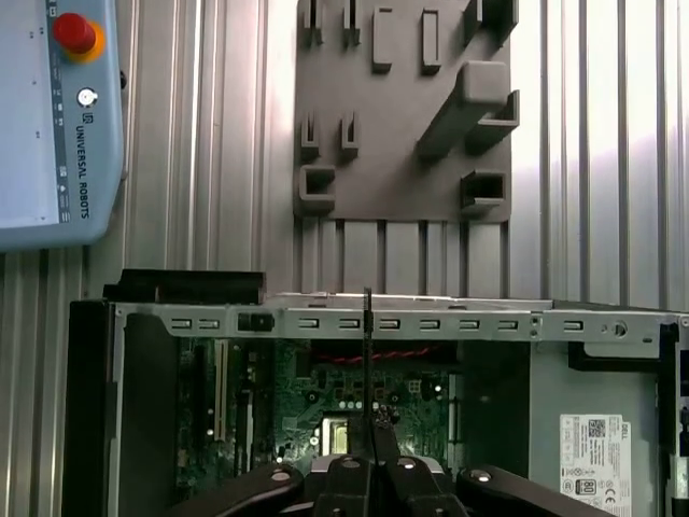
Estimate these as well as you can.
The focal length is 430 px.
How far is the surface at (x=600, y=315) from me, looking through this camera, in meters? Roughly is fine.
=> 0.24 m.
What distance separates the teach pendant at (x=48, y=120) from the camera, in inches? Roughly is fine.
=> 14 in.
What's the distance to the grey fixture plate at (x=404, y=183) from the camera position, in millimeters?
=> 404 mm.
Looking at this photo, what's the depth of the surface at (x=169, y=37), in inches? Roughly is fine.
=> 16 in.
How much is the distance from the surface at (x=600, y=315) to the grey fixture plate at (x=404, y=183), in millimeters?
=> 214 mm.
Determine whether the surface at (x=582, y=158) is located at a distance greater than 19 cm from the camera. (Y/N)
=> Y.
